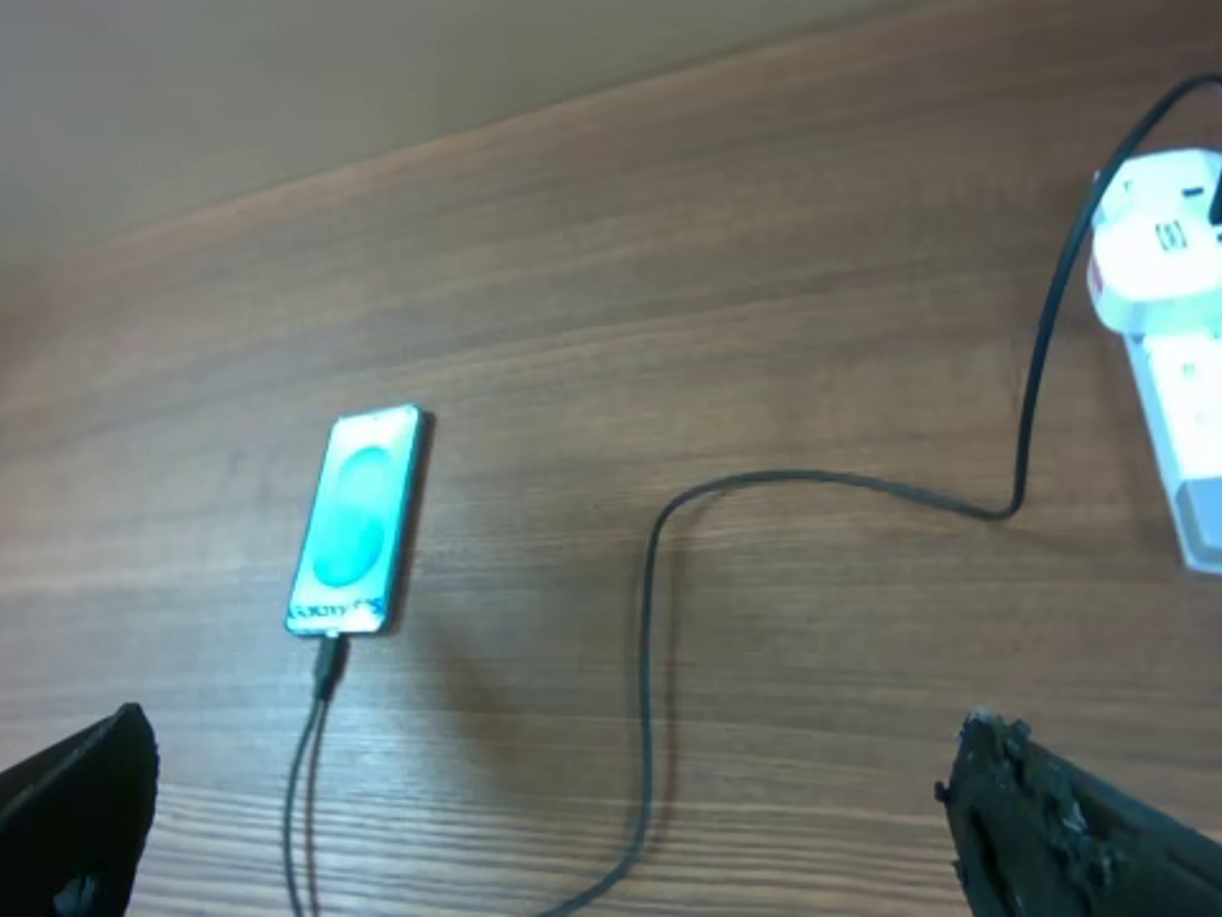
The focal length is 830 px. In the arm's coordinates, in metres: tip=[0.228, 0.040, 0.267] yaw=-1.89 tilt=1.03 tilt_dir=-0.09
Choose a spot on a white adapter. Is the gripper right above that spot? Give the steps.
White adapter: at (1200, 284)
Spot straight below the gripper: (805, 908)
Gap right in the picture ≈ 0.192 m
Gap up in the picture ≈ 0.214 m
Picture right, in the arm's axes = (cos(yaw), sin(yaw)) = (cos(-1.89), sin(-1.89)) = (-0.314, -0.949)
Picture up, in the arm's axes = (-sin(yaw), cos(yaw)) = (0.949, -0.314)
Move = gap right × picture right + gap up × picture up = 0.192 × (-0.314, -0.949) + 0.214 × (0.949, -0.314) = (0.143, -0.249) m
Target = tip + move = (0.228, 0.040) + (0.143, -0.249) = (0.371, -0.209) m
Distance to move = √(0.143² + (-0.249)²) = 0.287 m
Lined up (within 0.02 m)? 0.287 ≥ 0.02, so no
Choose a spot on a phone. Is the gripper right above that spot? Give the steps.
Phone: at (344, 587)
Spot straight below the gripper: (805, 908)
Gap right in the picture ≈ -0.232 m
Gap up in the picture ≈ 0.166 m
Picture right, in the arm's axes = (cos(yaw), sin(yaw)) = (cos(-1.89), sin(-1.89)) = (-0.314, -0.949)
Picture up, in the arm's axes = (-sin(yaw), cos(yaw)) = (0.949, -0.314)
Move = gap right × picture right + gap up × picture up = -0.232 × (-0.314, -0.949) + 0.166 × (0.949, -0.314) = (0.230, 0.168) m
Target = tip + move = (0.228, 0.040) + (0.230, 0.168) = (0.458, 0.208) m
Distance to move = √(0.230² + 0.168²) = 0.285 m
Lined up (within 0.02 m)? 0.285 ≥ 0.02, so no
